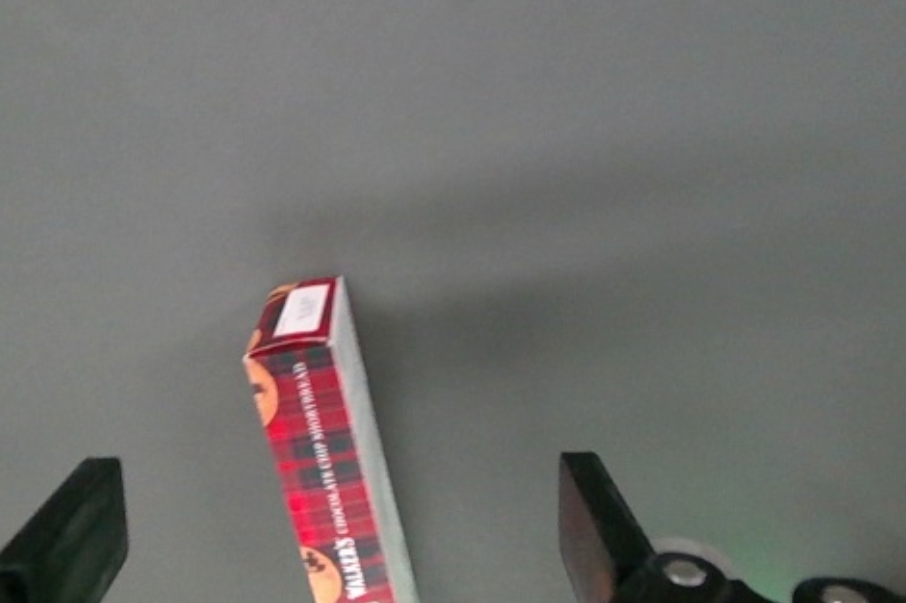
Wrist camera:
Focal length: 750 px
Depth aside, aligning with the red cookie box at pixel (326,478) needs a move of 0.02 m left and 0.12 m down.
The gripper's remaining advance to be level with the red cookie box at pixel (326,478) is 0.21 m.
